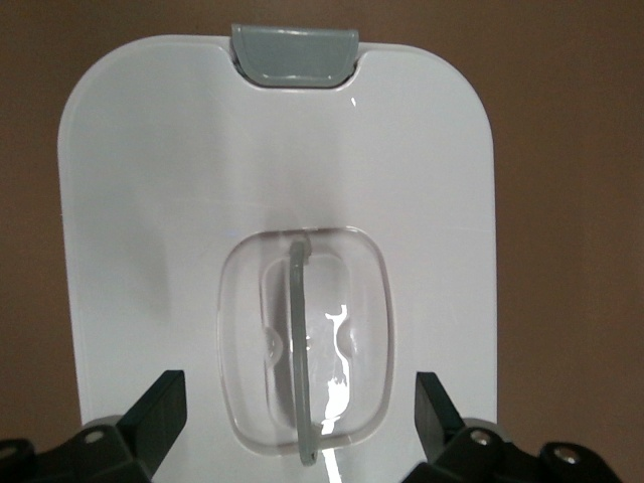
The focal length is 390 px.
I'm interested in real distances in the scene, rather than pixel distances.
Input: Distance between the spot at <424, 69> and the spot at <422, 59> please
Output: 0.5 centimetres
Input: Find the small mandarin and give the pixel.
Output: The camera can't see the small mandarin from here.
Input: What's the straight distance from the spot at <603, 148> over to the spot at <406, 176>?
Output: 33.9 centimetres
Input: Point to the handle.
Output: <302, 352>
